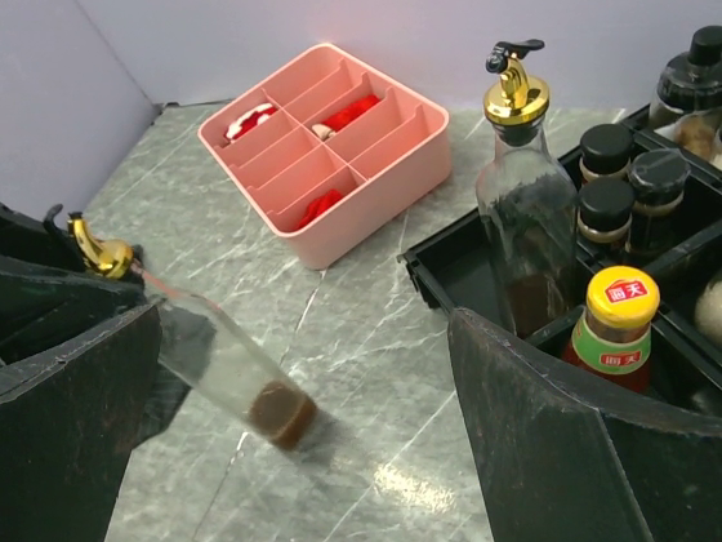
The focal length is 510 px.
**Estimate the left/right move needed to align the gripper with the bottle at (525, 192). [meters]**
right: 0.134 meters

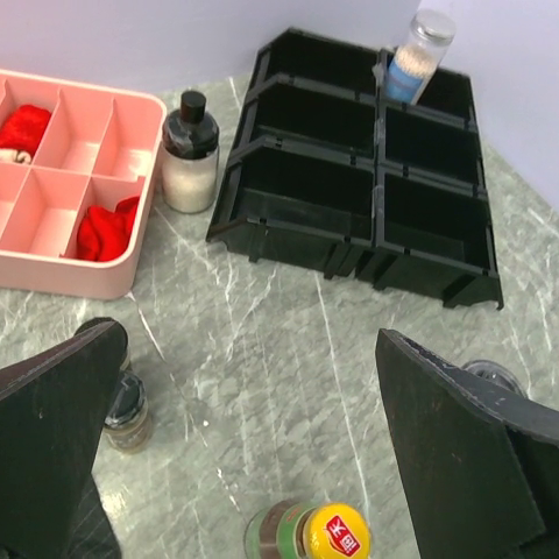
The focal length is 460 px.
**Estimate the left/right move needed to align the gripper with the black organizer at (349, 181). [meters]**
right: 0.101 meters

